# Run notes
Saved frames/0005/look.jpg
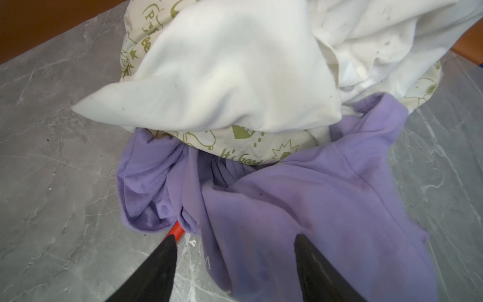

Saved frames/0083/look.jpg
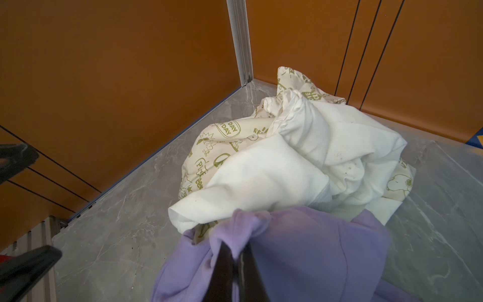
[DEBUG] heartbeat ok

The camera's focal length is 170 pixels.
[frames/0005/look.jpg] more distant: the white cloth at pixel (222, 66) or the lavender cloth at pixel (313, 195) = the lavender cloth
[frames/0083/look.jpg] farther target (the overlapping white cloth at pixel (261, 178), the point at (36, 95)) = the point at (36, 95)
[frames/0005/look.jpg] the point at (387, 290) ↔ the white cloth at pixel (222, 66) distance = 170 millimetres
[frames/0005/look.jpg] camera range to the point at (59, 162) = 211 millimetres
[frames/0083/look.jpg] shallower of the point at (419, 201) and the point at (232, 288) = the point at (232, 288)
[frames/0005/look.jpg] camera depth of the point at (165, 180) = 191 millimetres
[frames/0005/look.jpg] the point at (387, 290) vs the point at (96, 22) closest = the point at (387, 290)
